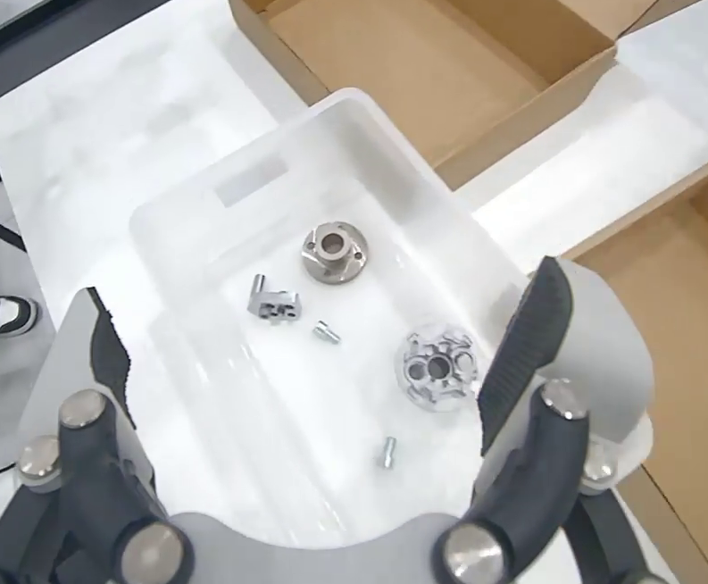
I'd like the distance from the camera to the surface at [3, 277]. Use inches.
42.4
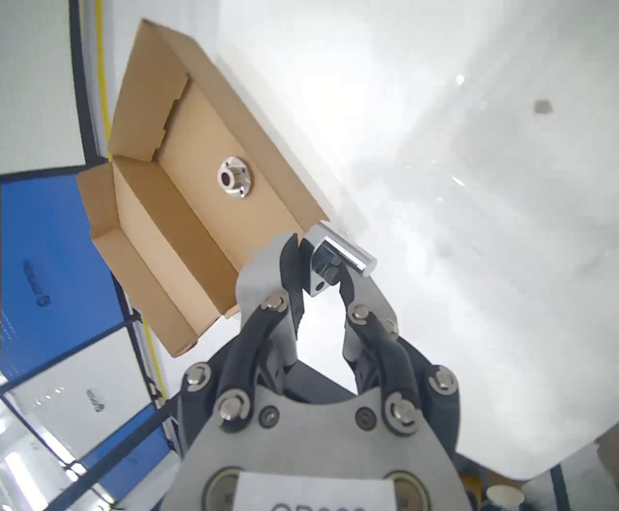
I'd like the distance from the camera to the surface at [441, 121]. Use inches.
7.8
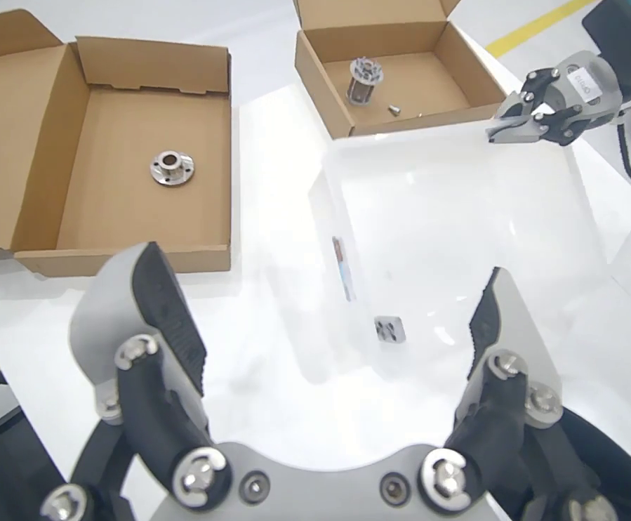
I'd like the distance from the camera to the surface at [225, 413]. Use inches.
14.4
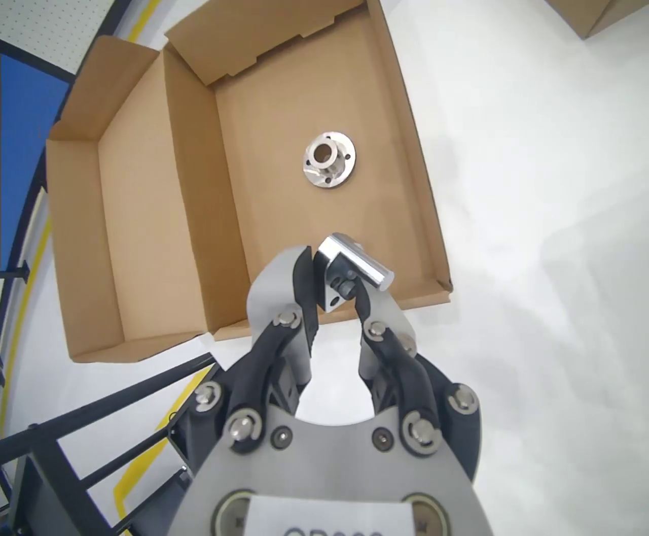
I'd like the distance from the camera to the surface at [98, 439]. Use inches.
53.5
